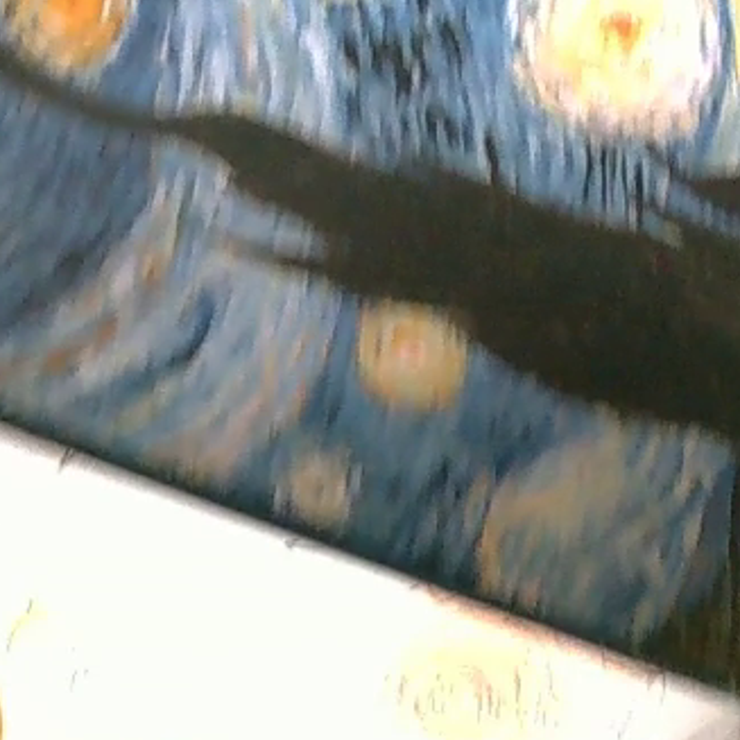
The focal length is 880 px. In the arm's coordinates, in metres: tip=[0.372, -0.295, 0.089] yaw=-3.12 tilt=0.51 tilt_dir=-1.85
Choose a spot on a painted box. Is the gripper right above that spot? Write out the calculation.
Painted box: pixel (433, 222)
Where the gripper would land: (370, 559)
Gap right in the image ≈ 0.000 m
Gap up in the image ≈ 0.048 m
Image right, in the arm's axes = (cos(yaw), sin(yaw)) = (cos(-3.12), sin(-3.12)) = (-1.000, -0.022)
Image up, in the arm's axes = (-sin(yaw), cos(yaw)) = (0.022, -1.000)
Move = gap right × image right + gap up × image up = 0.000 × (-1.000, -0.022) + 0.048 × (0.022, -1.000) = (0.001, -0.048) m
Goal = tip + move = (0.372, -0.295) + (0.001, -0.048) = (0.373, -0.343) m
Distance to move = √(0.001² + (-0.048)²) = 0.048 m
Lined up (within 0.02 m)? 0.048 ≥ 0.02, so no
